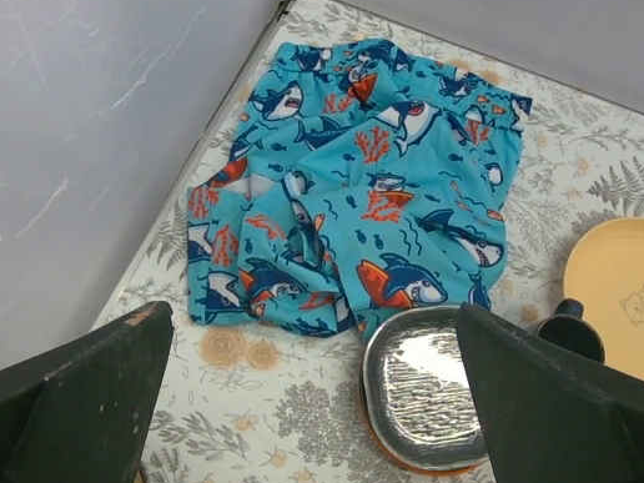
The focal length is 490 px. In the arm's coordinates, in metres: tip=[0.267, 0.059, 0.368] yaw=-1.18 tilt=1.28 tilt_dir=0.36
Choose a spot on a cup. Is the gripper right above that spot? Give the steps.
Cup: pixel (565, 328)
Where the gripper would land: (285, 414)
Error right in the picture ≈ 0.251 m
Error up in the picture ≈ 0.069 m
Picture right, in the arm's axes = (cos(yaw), sin(yaw)) = (cos(-1.18), sin(-1.18)) = (0.381, -0.925)
Picture up, in the arm's axes = (-sin(yaw), cos(yaw)) = (0.925, 0.381)
Move = error right × picture right + error up × picture up = 0.251 × (0.381, -0.925) + 0.069 × (0.925, 0.381) = (0.159, -0.206) m
Goal = tip + move = (0.267, 0.059) + (0.159, -0.206) = (0.426, -0.147) m
Length of the move = √(0.159² + (-0.206)²) = 0.260 m
Lined up (within 0.02 m)? 0.260 ≥ 0.02, so no
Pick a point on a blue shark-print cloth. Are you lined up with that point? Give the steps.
Blue shark-print cloth: pixel (351, 207)
Where the gripper would land: (285, 414)
Error right in the picture ≈ 0.056 m
Error up in the picture ≈ 0.183 m
Picture right, in the arm's axes = (cos(yaw), sin(yaw)) = (cos(-1.18), sin(-1.18)) = (0.381, -0.925)
Picture up, in the arm's axes = (-sin(yaw), cos(yaw)) = (0.925, 0.381)
Move = error right × picture right + error up × picture up = 0.056 × (0.381, -0.925) + 0.183 × (0.925, 0.381) = (0.191, 0.018) m
Goal = tip + move = (0.267, 0.059) + (0.191, 0.018) = (0.458, 0.077) m
Length of the move = √(0.191² + 0.018²) = 0.192 m
Lined up (within 0.02 m)? 0.192 ≥ 0.02, so no
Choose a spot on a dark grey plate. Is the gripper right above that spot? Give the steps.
Dark grey plate: pixel (421, 409)
Where the gripper would land: (285, 414)
Error right in the picture ≈ 0.125 m
Error up in the picture ≈ 0.002 m
Picture right, in the arm's axes = (cos(yaw), sin(yaw)) = (cos(-1.18), sin(-1.18)) = (0.381, -0.925)
Picture up, in the arm's axes = (-sin(yaw), cos(yaw)) = (0.925, 0.381)
Move = error right × picture right + error up × picture up = 0.125 × (0.381, -0.925) + 0.002 × (0.925, 0.381) = (0.049, -0.115) m
Goal = tip + move = (0.267, 0.059) + (0.049, -0.115) = (0.316, -0.056) m
Length of the move = √(0.049² + (-0.115)²) = 0.125 m
Lined up (within 0.02 m)? 0.125 ≥ 0.02, so no
